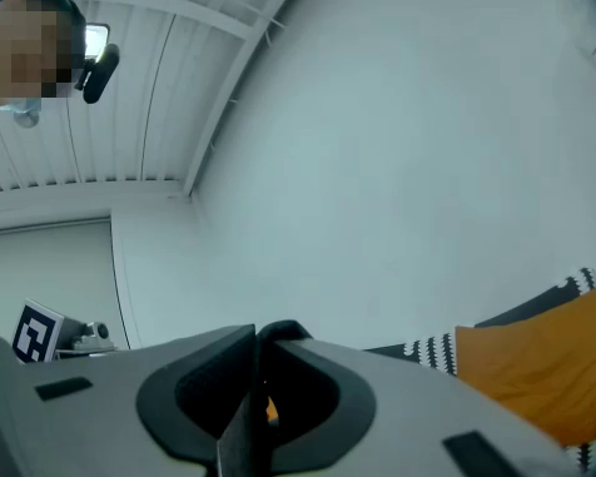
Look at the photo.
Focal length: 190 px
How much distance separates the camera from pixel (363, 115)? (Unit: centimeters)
81.8 centimeters.
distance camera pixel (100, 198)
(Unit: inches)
About 54.6 inches from the camera.
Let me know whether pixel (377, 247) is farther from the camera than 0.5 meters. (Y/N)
Y
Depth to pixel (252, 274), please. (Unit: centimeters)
152.0 centimeters from the camera.
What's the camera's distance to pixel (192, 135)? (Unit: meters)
It's about 1.662 meters away.
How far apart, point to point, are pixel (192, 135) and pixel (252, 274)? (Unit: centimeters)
That's roughly 160.4 centimeters.
